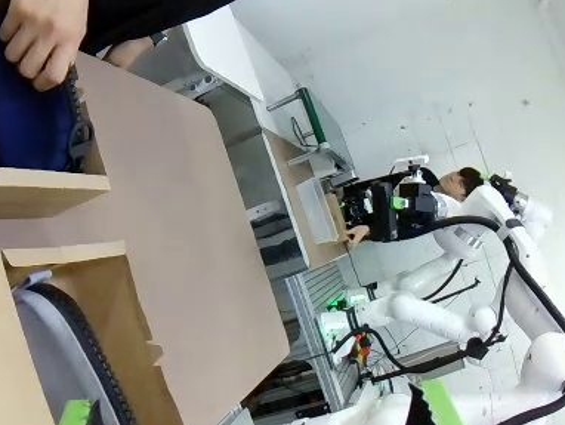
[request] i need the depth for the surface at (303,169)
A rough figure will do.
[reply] Roughly 2.33 metres.
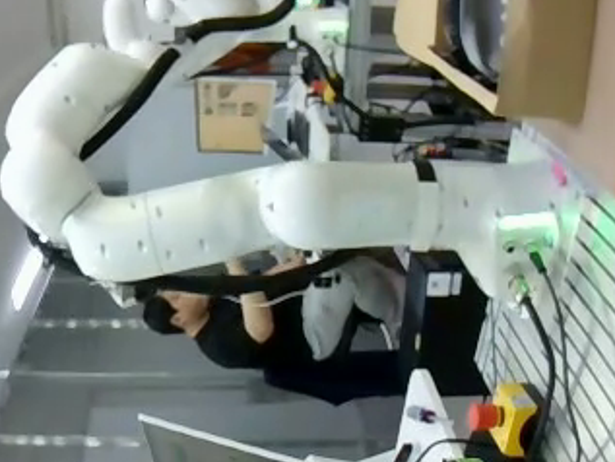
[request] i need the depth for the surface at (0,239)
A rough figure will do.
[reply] Roughly 3.88 metres.
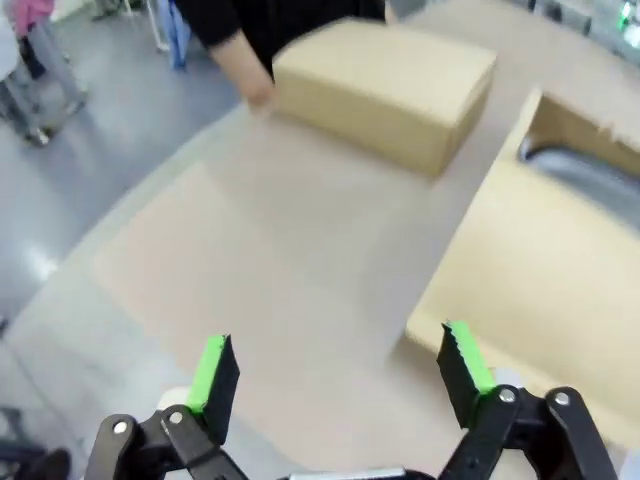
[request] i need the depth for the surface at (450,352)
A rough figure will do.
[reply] Roughly 0.12 metres.
